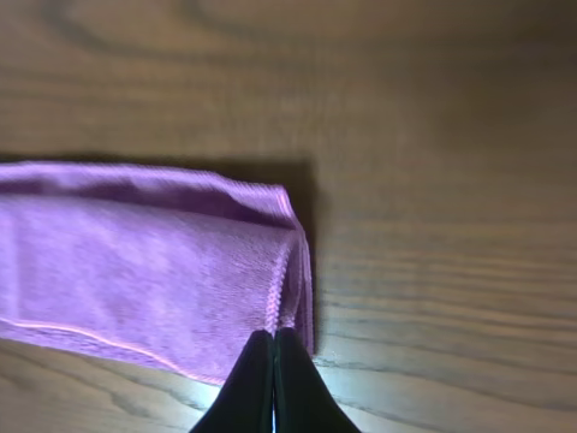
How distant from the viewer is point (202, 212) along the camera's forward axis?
20.6 centimetres

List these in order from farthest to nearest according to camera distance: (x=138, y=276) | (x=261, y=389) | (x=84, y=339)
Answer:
1. (x=84, y=339)
2. (x=138, y=276)
3. (x=261, y=389)

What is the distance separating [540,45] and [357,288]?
0.133 metres

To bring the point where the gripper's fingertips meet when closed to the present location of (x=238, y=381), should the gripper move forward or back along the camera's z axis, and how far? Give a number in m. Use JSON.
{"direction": "back", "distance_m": 0.029}

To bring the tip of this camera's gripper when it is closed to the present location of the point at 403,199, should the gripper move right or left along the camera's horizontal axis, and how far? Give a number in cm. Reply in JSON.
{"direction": "right", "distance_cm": 5.9}

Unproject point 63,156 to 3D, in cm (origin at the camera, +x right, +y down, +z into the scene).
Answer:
(-14.1, -3.7, 23.5)

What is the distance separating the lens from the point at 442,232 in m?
0.185

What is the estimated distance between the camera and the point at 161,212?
200 mm

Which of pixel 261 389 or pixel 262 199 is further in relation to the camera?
pixel 262 199

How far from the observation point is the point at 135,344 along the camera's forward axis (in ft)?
0.694

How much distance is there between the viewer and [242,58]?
7.91 inches

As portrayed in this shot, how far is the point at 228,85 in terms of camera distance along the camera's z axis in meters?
0.204

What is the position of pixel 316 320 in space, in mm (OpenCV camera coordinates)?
(14, 54, 204)

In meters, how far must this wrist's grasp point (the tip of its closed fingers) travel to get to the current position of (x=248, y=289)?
0.084

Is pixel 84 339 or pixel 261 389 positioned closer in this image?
pixel 261 389

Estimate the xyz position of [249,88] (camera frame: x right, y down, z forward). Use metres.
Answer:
(-0.021, -0.067, 0.201)

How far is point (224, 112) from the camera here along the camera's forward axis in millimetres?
206

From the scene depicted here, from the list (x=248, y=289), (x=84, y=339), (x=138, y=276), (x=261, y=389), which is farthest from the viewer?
(x=84, y=339)

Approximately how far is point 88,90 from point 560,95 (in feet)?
0.795

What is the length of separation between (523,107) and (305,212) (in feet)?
0.350

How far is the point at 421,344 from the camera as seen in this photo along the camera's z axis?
0.192 metres

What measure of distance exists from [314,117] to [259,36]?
51 millimetres

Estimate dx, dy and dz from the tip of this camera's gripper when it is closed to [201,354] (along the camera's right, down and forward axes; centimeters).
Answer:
(-3.8, 3.4, 9.8)

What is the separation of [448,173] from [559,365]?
9.7 cm

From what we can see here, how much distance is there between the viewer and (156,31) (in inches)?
8.33

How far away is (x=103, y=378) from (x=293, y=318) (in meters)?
0.144

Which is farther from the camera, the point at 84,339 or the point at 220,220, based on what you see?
the point at 84,339
